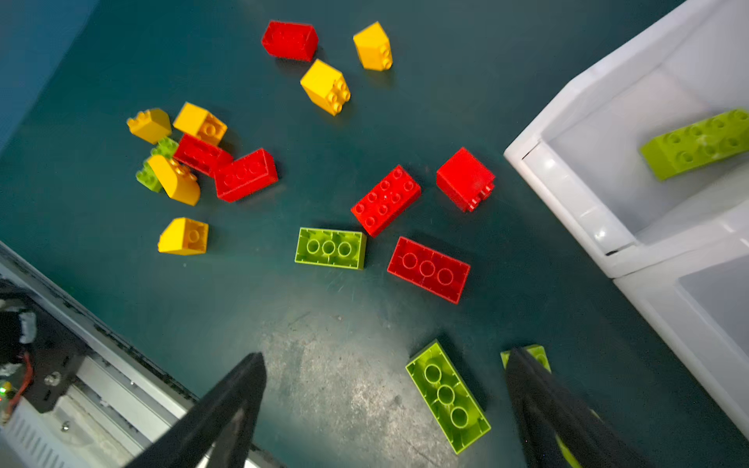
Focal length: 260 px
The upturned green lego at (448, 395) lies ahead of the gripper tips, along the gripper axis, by 6.2 cm.
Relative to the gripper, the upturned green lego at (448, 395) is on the right.
